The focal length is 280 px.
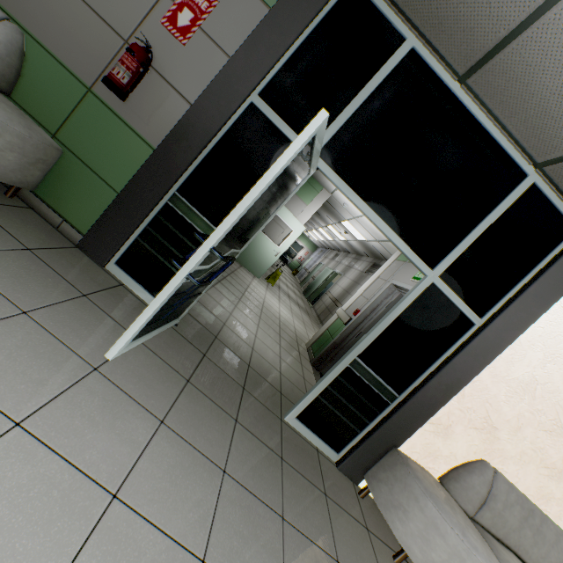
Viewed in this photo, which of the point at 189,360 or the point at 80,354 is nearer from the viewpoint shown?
the point at 80,354

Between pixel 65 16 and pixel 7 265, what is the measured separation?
2.13 metres

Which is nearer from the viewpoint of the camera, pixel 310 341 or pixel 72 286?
pixel 72 286

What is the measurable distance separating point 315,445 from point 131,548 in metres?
2.12

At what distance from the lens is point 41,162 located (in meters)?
2.29

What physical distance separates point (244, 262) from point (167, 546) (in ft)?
23.1

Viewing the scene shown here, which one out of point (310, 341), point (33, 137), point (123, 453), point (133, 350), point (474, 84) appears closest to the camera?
point (123, 453)

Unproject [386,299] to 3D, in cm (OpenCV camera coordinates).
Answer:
(188, 32, 505)

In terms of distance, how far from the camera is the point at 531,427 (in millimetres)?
2848

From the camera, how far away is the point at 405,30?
2348 millimetres

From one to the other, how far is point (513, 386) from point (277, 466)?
7.97 feet

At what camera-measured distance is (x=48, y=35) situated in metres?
2.32

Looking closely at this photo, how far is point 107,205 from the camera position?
2.52m

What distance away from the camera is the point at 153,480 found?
139cm

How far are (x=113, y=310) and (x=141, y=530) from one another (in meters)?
1.48

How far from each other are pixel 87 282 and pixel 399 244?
2687 millimetres

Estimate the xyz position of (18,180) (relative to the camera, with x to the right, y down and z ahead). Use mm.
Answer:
(-2115, -811, 2268)

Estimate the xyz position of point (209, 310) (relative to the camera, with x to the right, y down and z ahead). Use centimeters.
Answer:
(-94, 37, 369)

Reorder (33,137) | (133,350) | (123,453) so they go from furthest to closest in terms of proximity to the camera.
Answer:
(33,137)
(133,350)
(123,453)

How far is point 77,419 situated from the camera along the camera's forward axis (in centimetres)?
135

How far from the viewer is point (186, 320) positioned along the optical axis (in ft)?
9.73

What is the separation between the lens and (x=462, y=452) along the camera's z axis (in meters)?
2.88

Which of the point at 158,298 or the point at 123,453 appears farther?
the point at 158,298
